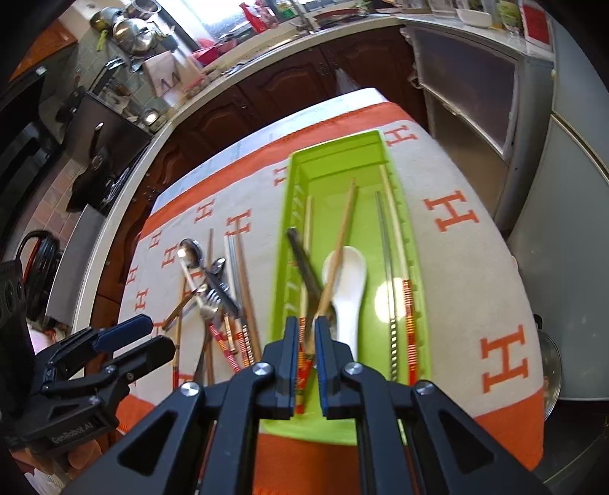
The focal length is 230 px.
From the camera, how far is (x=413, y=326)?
6.53 inches

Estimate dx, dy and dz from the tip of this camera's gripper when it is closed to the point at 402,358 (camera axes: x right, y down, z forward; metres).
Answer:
(0.077, 0.040, 0.034)

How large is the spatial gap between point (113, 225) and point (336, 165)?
2.061 feet

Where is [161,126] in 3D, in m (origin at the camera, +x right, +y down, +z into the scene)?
(-0.718, -0.682, 0.857)

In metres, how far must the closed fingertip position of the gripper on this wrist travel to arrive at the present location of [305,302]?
0.08

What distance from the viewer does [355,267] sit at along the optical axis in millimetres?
210

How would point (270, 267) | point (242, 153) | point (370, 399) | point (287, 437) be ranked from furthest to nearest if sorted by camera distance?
point (242, 153) → point (270, 267) → point (287, 437) → point (370, 399)

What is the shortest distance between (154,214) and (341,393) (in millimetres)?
651

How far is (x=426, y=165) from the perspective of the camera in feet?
0.77

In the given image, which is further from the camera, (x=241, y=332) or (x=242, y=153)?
(x=242, y=153)

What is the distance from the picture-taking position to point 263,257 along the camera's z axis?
0.28 metres

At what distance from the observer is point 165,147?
750mm

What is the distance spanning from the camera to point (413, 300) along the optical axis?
17.4 centimetres

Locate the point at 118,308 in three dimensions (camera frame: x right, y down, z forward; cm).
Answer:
(-51.0, 12.5, 47.6)

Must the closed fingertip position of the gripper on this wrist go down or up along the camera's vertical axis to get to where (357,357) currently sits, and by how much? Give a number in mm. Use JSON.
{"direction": "down", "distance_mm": 43}

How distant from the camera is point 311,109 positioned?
1.390ft

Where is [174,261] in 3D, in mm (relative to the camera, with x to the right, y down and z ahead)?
(-233, -2, 370)

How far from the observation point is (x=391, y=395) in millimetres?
63

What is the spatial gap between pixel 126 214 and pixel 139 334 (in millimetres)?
613

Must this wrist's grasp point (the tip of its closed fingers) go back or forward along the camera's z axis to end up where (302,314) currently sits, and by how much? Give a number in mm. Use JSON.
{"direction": "forward", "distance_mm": 81}

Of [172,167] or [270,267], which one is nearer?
[270,267]

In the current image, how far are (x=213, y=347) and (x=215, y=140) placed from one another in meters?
1.00

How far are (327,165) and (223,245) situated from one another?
182 millimetres

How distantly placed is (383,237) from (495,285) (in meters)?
0.12

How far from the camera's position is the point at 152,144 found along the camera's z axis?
0.69m

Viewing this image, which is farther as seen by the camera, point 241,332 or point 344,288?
point 241,332

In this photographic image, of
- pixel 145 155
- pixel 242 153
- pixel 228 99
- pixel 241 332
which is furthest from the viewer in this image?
pixel 228 99
